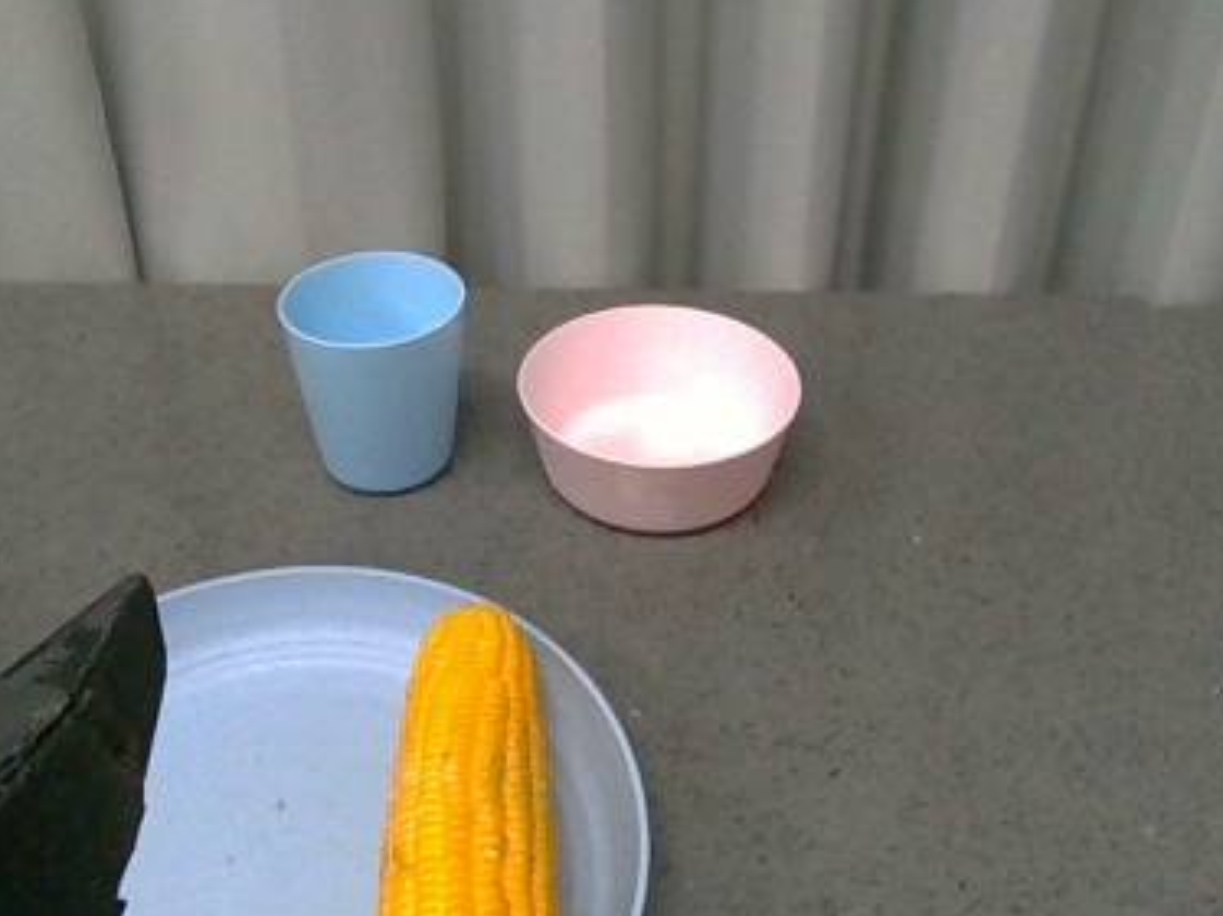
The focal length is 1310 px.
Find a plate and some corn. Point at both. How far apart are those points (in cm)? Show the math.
Plate: at (253, 829), depth ≈ 40.6 cm
Corn: at (469, 842), depth ≈ 34.6 cm
Difference in the image plane ≈ 7.5 cm
Depth difference = 40.6 − 34.6 = 6.0 cm
Total distance = √(difference in the image plane² + depth difference²) = √(7.5² + 6.0²) = 9.6 cm
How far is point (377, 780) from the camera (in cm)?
42.2
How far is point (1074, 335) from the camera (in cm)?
66.6
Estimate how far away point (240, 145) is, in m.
0.678
